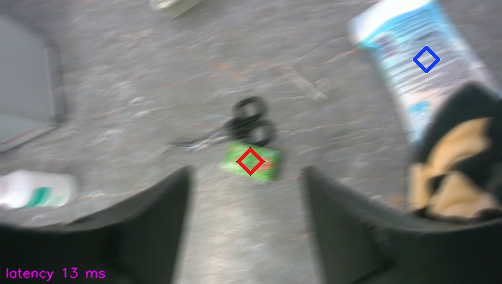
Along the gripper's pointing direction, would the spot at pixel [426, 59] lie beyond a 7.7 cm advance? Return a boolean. true
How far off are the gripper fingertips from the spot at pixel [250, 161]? The separation between the fingertips and the spot at pixel [250, 161] measures 13.5 cm.
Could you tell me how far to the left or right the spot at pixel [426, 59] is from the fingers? Measured sideways from the fingers, the position of the spot at pixel [426, 59] is 18.3 cm right.
